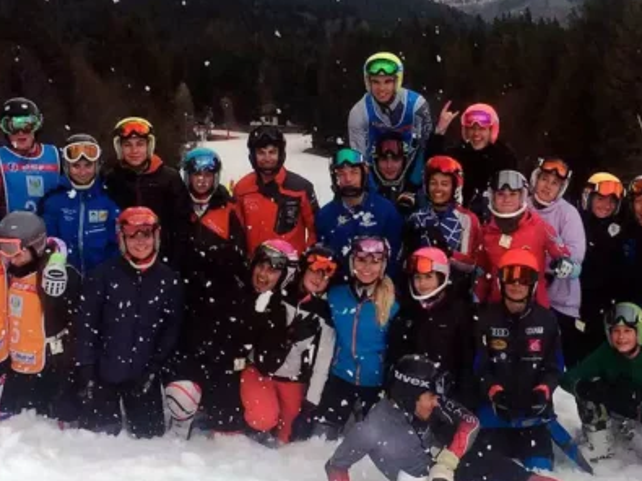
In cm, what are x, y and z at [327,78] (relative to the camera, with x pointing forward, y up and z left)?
(7202, 1287, -67)

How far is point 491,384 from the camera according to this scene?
18.7ft

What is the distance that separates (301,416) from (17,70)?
51595 mm

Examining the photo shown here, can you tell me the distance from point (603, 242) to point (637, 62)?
32.4m

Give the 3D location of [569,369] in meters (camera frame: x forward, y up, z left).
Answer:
(6.52, -0.96, -1.85)

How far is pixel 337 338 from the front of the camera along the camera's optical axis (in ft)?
21.0

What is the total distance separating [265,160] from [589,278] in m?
2.67

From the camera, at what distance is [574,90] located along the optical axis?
128 ft

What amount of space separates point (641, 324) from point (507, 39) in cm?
4972

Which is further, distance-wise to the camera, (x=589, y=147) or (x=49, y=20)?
(x=49, y=20)

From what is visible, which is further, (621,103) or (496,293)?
(621,103)

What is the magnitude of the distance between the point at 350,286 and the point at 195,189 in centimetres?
155

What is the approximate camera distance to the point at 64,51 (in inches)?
2323

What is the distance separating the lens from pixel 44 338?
6.54 m

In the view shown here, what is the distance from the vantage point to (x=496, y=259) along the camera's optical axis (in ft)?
21.3

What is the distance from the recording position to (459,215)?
6.74m

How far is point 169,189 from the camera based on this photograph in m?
7.22

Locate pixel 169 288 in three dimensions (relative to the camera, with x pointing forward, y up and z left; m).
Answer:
(6.46, -0.33, 1.03)

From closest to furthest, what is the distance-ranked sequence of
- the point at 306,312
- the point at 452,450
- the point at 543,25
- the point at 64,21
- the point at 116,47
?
1. the point at 452,450
2. the point at 306,312
3. the point at 543,25
4. the point at 116,47
5. the point at 64,21

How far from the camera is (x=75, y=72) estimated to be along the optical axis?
5541 cm

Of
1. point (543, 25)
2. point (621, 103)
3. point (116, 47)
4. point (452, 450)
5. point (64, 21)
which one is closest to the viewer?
point (452, 450)

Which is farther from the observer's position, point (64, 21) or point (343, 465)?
point (64, 21)

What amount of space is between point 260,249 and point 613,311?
2.52 meters
